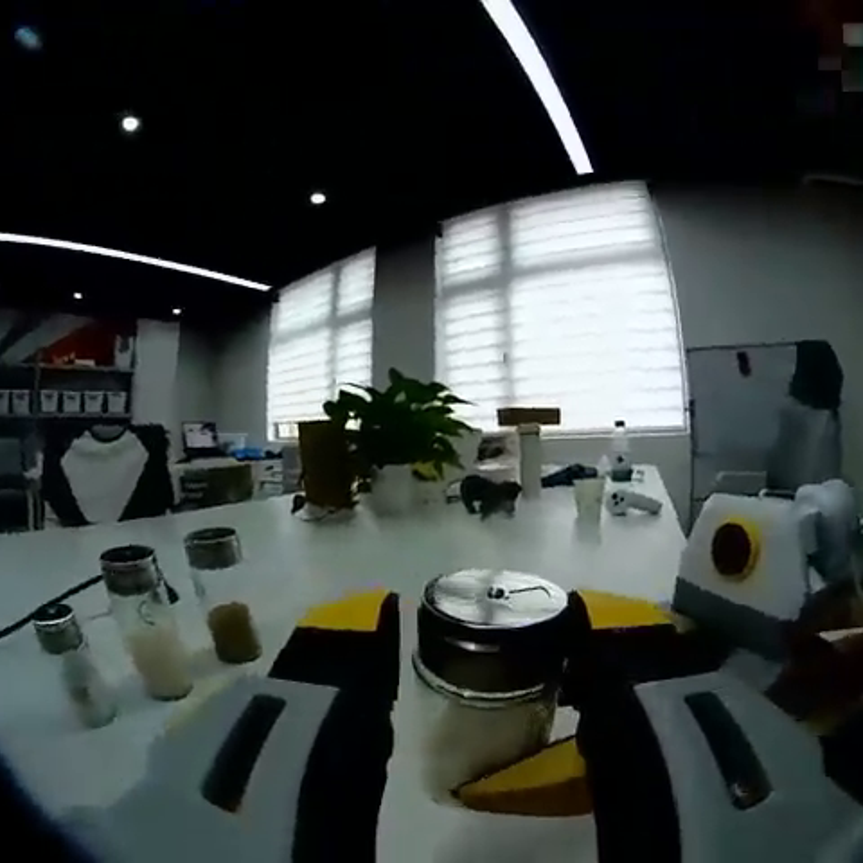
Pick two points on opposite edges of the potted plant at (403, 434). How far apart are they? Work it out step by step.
Real size: about 28.2 cm
Endpoints: (353, 459), (452, 412)
Apparent size = sqrt((452 - 353)^2 + (459 - 412)^2) = 110 px
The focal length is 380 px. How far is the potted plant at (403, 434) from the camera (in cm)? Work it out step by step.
Depth = focal length * real size / apparent size = 380 * 28.2 / 110 = 97.4 cm
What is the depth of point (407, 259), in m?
2.90
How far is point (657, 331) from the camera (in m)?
2.14
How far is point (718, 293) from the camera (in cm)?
188.1
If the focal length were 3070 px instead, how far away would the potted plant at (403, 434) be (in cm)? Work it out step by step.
Depth = focal length * real size / apparent size = 3070 * 28.2 / 110 = 787.0 cm
